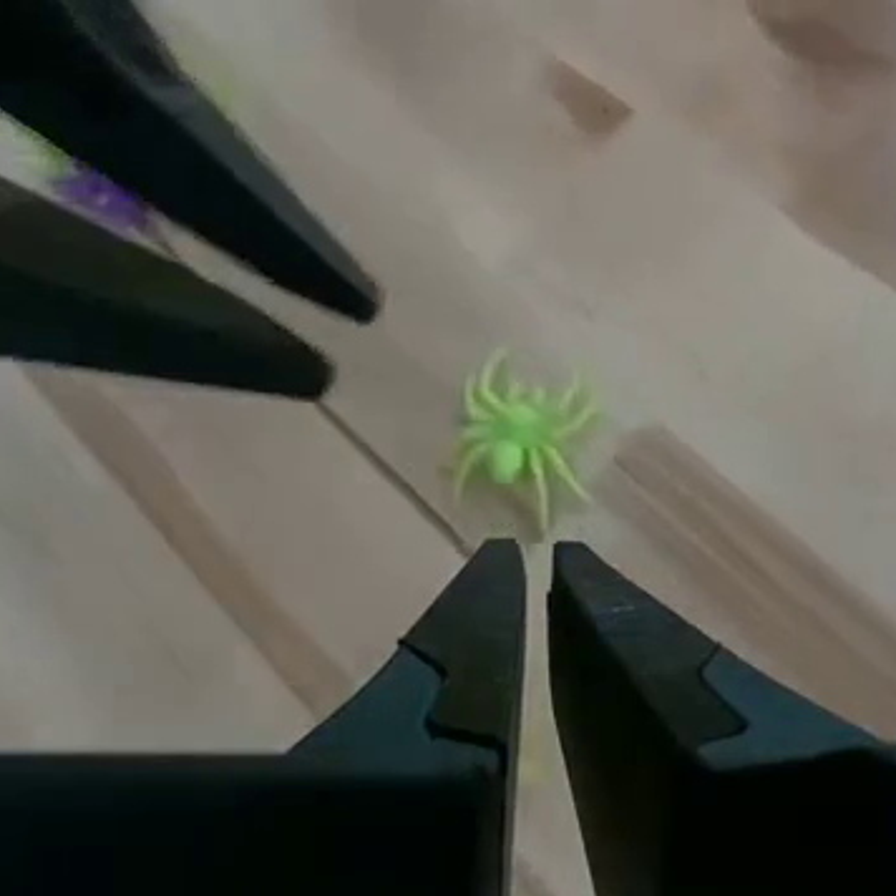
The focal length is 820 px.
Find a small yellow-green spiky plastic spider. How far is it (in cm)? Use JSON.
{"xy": [529, 424], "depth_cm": 15.6}
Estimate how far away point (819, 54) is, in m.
0.153
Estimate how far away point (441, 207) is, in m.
0.169
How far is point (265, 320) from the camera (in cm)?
11.7
